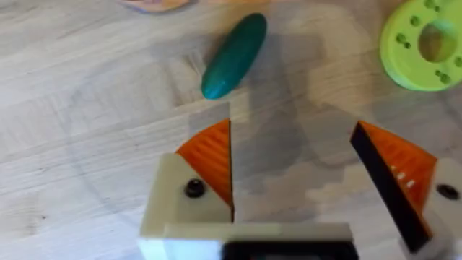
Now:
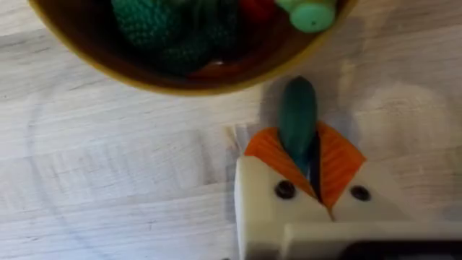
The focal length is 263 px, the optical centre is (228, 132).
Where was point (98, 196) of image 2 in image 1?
[91, 125]
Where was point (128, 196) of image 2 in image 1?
[115, 123]
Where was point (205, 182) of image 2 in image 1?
[175, 104]
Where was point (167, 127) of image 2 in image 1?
[138, 62]
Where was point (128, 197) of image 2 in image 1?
[115, 124]
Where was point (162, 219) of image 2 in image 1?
[145, 139]
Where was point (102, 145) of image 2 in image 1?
[88, 83]
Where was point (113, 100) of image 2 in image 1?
[92, 45]
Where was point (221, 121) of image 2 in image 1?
[181, 51]
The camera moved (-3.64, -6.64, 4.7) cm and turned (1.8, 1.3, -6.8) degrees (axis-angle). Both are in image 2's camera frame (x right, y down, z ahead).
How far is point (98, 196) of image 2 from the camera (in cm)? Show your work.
Same point in image 1: (91, 125)
Lens distortion: small
Corrected for the turn = (91, 125) rotated by (-1.8, -1.3, 6.8) degrees = (85, 117)
Parallax in y = 117 - 196 = -79 px
Pixels from centre = 117 - 132 = -15 px
Depth = (focal length * move down - pixels from centre * move ahead) / parallax = (263 * (-6.64) - (-15) * 4.7) / (-79) = (-1746.32 - (-70.5)) / (-79) = -1675.82 / (-79) = 21.2 cm
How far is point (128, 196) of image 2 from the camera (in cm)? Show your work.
Same point in image 1: (115, 123)
Lens distortion: small
Corrected for the turn = (115, 123) rotated by (-1.8, -1.3, 6.8) degrees = (109, 117)
Parallax in y = 117 - 196 = -79 px
Pixels from centre = 117 - 132 = -15 px
Depth = (focal length * move down - pixels from centre * move ahead) / parallax = (263 * (-6.64) - (-15) * 4.7) / (-79) = (-1746.32 - (-70.5)) / (-79) = -1675.82 / (-79) = 21.2 cm
